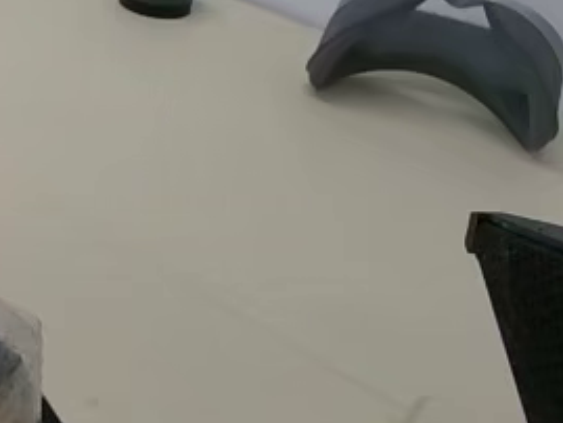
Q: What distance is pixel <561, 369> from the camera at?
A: Approximately 9.1 cm
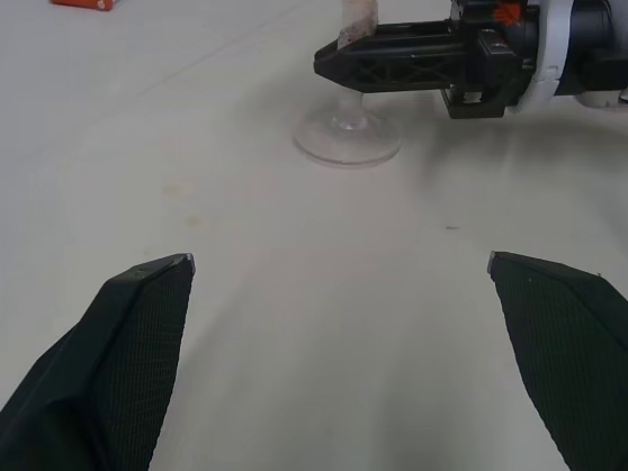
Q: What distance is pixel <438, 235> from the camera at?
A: Approximately 21.7 cm
